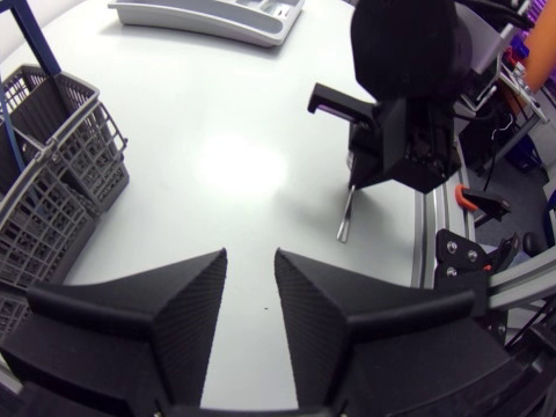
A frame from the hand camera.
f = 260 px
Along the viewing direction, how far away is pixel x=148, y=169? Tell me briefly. Around 25.1 cm.
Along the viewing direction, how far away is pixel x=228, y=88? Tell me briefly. Around 32.5 cm.
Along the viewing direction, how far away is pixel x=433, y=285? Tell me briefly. Around 22.2 cm.
